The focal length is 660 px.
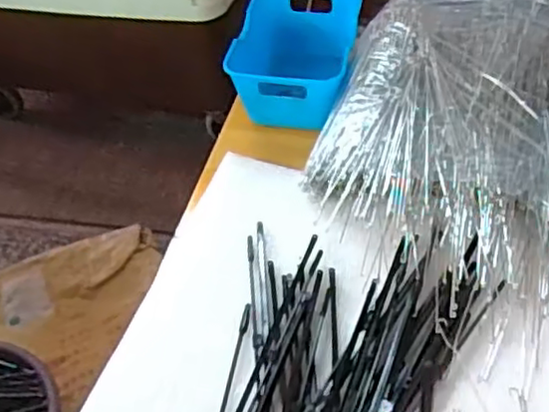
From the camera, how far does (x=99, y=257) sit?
114.6 cm

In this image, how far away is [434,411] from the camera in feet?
1.312

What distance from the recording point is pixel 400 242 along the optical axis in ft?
1.527

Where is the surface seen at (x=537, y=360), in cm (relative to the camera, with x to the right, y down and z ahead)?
(17.0, 10.0, 41.7)

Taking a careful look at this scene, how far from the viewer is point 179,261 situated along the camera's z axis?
1.637 feet

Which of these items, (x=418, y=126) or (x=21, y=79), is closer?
(x=418, y=126)

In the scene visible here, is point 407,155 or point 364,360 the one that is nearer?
point 364,360

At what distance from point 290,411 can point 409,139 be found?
220 mm

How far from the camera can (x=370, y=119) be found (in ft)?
1.689

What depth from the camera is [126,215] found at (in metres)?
1.255

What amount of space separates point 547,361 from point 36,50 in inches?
45.90

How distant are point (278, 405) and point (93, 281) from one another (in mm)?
786

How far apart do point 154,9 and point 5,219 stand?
48.1 centimetres

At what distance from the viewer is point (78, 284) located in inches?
44.30

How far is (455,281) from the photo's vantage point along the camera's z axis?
0.430 m

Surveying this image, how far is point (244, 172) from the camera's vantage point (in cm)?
55.0

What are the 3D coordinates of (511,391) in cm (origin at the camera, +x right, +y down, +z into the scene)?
(14.8, 11.5, 40.4)

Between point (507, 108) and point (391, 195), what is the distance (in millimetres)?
129

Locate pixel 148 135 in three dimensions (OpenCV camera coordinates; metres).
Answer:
(-0.252, -0.143, 1.362)

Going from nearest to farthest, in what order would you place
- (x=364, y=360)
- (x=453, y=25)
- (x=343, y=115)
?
(x=364, y=360)
(x=343, y=115)
(x=453, y=25)

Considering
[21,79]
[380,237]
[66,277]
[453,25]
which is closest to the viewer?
[380,237]

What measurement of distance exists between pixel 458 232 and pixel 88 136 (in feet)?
3.328

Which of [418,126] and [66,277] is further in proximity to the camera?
[66,277]
